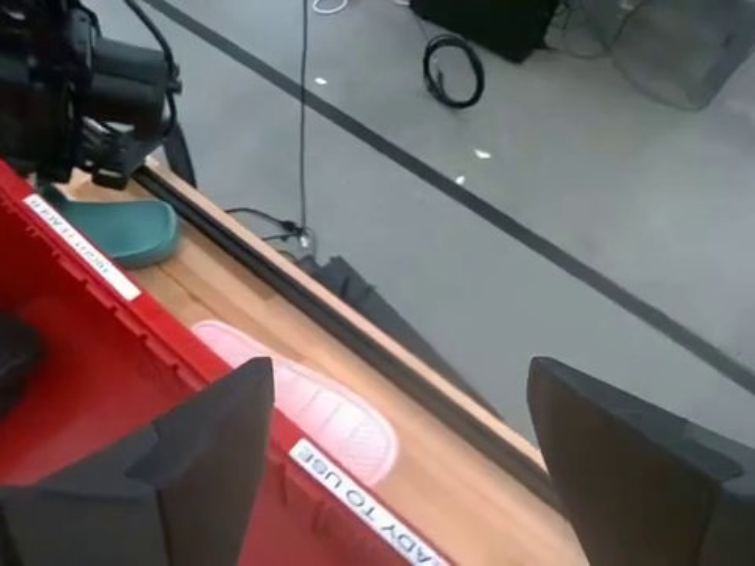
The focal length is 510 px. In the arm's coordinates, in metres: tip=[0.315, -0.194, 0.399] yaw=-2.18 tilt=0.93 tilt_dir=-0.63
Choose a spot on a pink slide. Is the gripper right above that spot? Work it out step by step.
Pink slide: at (331, 414)
Spot straight below the gripper: (364, 520)
Error right in the picture ≈ -0.024 m
Error up in the picture ≈ 0.104 m
Picture right, in the arm's axes = (cos(yaw), sin(yaw)) = (cos(-2.18), sin(-2.18)) = (-0.572, -0.820)
Picture up, in the arm's axes = (-sin(yaw), cos(yaw)) = (0.820, -0.572)
Move = error right × picture right + error up × picture up = -0.024 × (-0.572, -0.820) + 0.104 × (0.820, -0.572) = (0.099, -0.040) m
New position = tip + move = (0.315, -0.194) + (0.099, -0.040) = (0.414, -0.234) m
Distance to move = √(0.099² + (-0.040)²) = 0.107 m
Lined up (within 0.02 m)? 0.107 ≥ 0.02, so no
